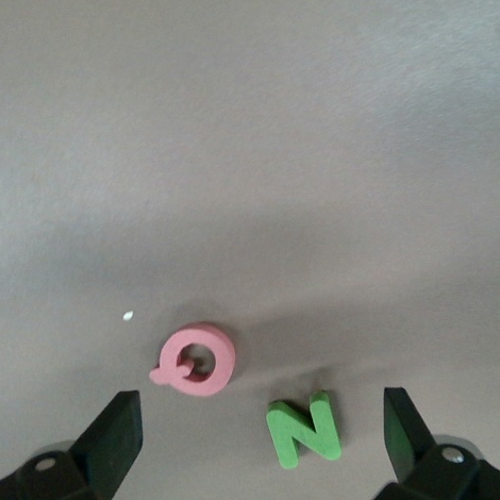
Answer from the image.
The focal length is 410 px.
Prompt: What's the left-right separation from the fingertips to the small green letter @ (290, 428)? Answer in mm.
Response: right: 12 millimeters

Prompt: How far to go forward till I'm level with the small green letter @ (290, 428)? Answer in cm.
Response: 1.9 centimeters

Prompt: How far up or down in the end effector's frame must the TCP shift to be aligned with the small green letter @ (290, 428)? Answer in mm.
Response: down: 25 millimeters

